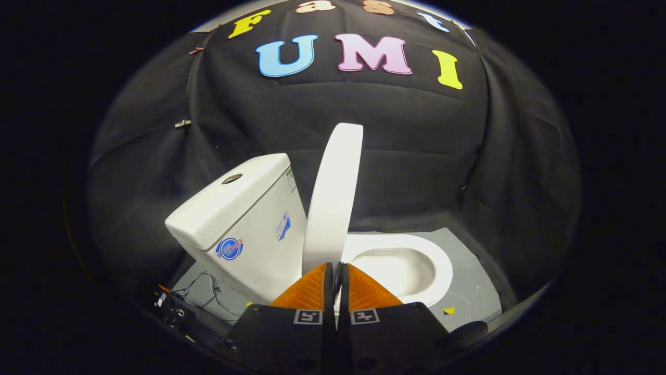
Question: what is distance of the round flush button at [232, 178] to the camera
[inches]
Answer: 12.5 inches

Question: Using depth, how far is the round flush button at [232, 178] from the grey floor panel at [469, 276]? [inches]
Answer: 44.0 inches

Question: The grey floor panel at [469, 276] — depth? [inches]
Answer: 23.7 inches

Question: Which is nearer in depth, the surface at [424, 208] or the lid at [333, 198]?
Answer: the lid at [333, 198]

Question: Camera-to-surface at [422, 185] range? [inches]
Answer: 35.2 inches

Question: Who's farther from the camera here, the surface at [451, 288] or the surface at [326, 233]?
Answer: the surface at [451, 288]

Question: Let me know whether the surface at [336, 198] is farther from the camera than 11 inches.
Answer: no

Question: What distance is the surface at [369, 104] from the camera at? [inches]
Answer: 25.9 inches

